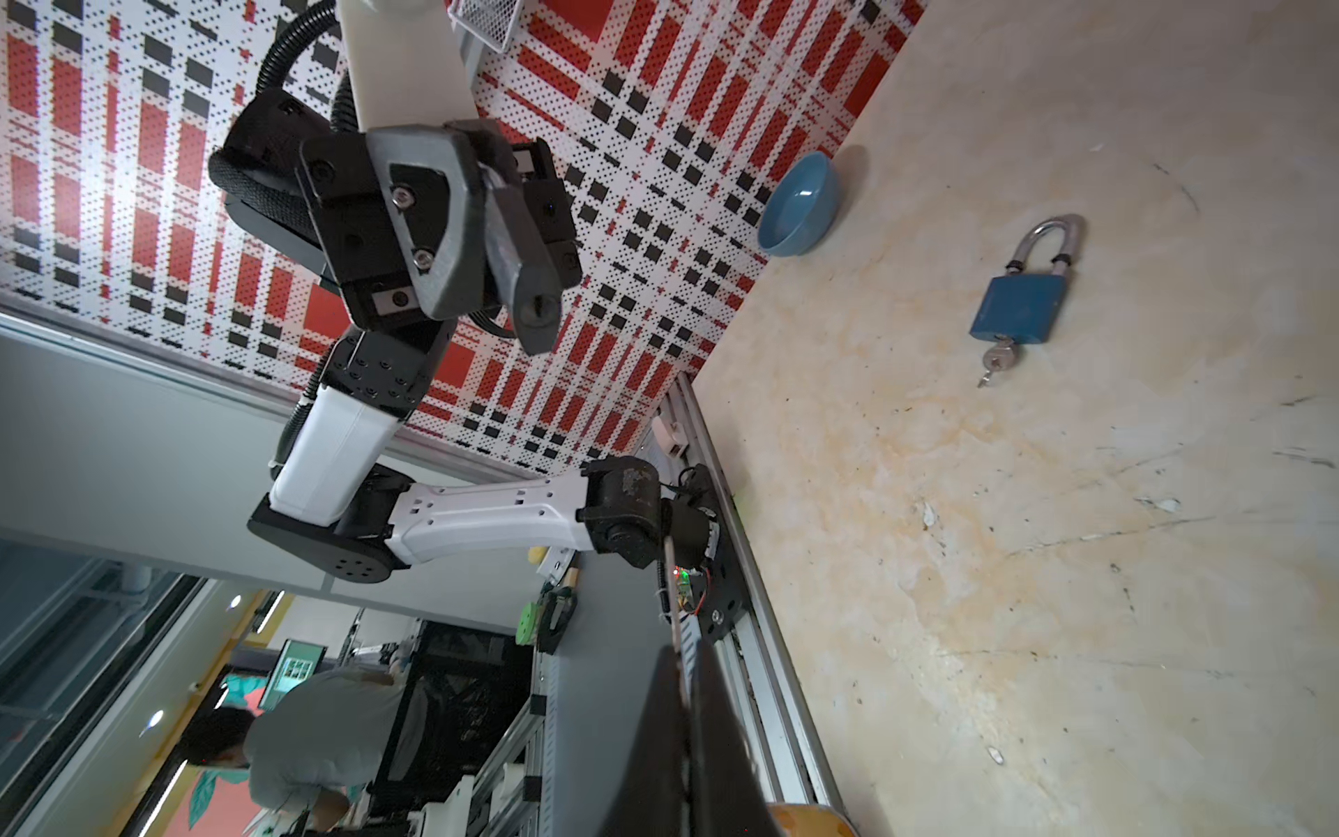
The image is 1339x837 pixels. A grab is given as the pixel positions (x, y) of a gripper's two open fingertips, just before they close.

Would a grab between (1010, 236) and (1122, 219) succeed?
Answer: No

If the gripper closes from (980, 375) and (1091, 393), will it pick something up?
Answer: No

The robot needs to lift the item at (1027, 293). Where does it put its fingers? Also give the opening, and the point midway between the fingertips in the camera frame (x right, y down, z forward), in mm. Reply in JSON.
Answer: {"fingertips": [[970, 312], [1087, 312]], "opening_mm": 73, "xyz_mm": [224, -59, 305]}

